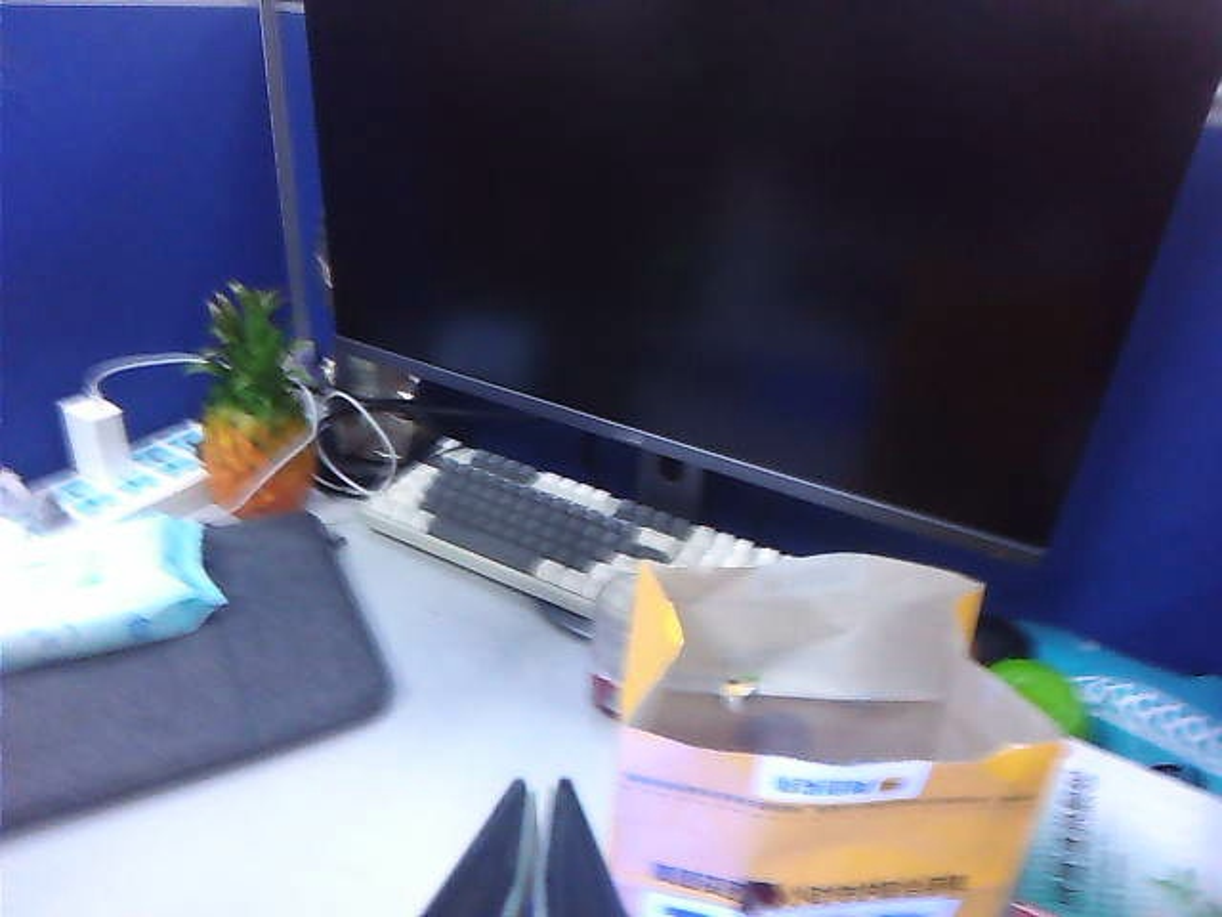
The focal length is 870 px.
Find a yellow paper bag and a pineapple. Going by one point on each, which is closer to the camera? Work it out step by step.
Yellow paper bag: pixel (795, 679), depth ≈ 39.6 cm
Pineapple: pixel (252, 411), depth ≈ 79.4 cm
Compare the depths: 39.6 < 79.4
Closer: yellow paper bag
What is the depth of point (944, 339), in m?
0.547
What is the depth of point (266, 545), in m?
0.774
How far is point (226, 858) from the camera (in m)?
0.532
